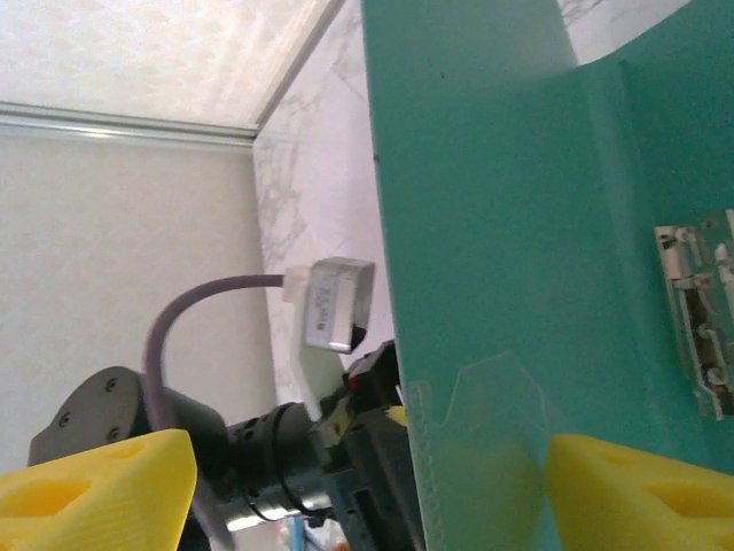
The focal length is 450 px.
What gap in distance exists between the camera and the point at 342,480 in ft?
0.617

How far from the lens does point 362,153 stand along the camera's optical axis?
511 millimetres

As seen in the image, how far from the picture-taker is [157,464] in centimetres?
7.9

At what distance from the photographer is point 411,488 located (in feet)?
0.531

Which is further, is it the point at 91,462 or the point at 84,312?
the point at 84,312

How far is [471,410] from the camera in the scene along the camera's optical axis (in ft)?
0.322

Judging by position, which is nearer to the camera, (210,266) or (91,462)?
(91,462)

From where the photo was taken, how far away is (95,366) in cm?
74.2

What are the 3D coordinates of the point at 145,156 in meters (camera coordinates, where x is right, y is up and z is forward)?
(-0.412, 0.227, 0.833)

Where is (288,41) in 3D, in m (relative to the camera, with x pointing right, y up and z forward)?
(-0.112, 0.339, 0.640)

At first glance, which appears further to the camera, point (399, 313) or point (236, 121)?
point (236, 121)

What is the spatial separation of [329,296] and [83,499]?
0.501ft

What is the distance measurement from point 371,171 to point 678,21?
0.313m

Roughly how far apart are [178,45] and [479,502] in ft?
2.281

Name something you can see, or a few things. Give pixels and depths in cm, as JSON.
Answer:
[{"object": "metal clip", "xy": [697, 333], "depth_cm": 21.9}]

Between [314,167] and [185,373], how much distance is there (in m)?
0.451

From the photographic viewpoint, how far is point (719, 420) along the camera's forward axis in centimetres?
21.0

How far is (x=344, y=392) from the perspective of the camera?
0.236 metres
